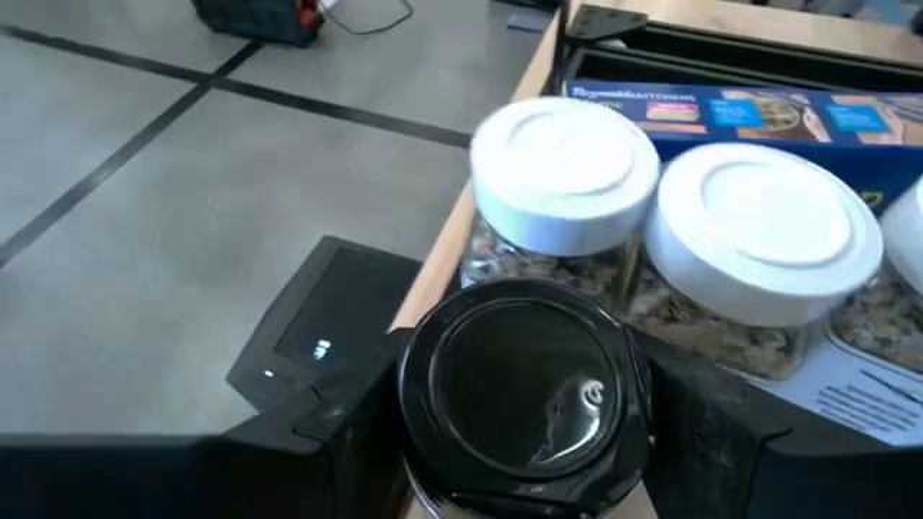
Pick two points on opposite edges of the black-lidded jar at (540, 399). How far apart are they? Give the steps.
True size: about 4.3 cm
Edges: (398, 399), (649, 399)
Size in pixels = 649 - 398 = 251 px
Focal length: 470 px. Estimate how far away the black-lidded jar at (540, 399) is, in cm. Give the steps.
Distance = focal length * true size / size in pixels = 470 * 4.3 / 251 = 8.1 cm
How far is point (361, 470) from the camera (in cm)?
6.7
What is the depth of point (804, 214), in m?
0.10
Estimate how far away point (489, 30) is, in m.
2.00
